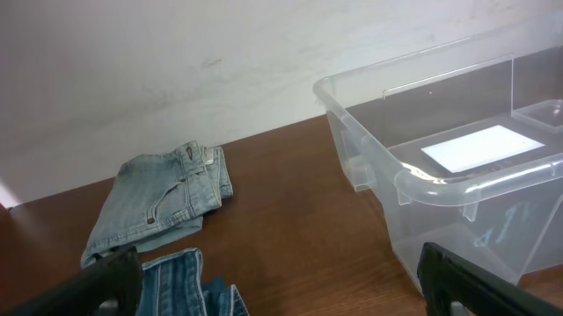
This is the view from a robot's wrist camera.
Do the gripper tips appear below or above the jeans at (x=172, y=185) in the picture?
The gripper tips appear below the jeans at (x=172, y=185) in the picture.
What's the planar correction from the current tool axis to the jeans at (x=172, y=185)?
You'd move 7.1 inches left and 6.9 inches down.
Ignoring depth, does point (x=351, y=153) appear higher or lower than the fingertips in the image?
In the image, point (x=351, y=153) appears higher than the fingertips.
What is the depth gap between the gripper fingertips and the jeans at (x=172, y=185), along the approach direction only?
13.1 inches.
